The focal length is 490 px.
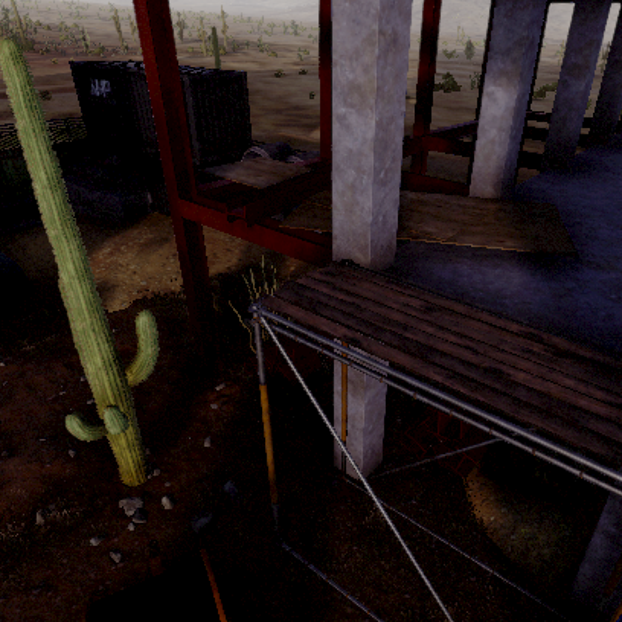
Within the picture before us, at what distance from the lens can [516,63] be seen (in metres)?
7.63

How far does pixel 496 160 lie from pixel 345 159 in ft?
13.3

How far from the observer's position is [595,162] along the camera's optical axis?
38.9 ft

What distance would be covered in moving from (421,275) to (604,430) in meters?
3.32

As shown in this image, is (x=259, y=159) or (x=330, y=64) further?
(x=259, y=159)

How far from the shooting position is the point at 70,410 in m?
10.1

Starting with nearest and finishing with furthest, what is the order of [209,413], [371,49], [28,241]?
[371,49]
[209,413]
[28,241]

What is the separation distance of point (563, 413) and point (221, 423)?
23.4 ft

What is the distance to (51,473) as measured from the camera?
27.7 ft

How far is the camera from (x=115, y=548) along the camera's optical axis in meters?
7.41

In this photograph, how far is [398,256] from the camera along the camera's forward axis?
22.4 feet

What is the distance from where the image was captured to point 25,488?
823 centimetres

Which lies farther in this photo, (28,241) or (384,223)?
(28,241)

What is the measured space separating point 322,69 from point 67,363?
27.7 ft

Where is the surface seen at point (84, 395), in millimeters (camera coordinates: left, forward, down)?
(4465, 10480, 1721)

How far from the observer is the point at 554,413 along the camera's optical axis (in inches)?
139

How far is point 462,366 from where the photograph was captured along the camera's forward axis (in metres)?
4.11

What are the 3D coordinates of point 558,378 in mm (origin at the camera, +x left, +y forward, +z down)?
(-2108, 3886, 577)

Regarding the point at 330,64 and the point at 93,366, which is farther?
the point at 330,64

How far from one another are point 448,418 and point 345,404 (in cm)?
178

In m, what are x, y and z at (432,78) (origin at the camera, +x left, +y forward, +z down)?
(-3.41, 13.25, -6.41)

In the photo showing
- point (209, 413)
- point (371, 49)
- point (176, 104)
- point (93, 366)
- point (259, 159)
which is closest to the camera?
point (371, 49)

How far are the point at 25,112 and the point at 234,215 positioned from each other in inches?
112
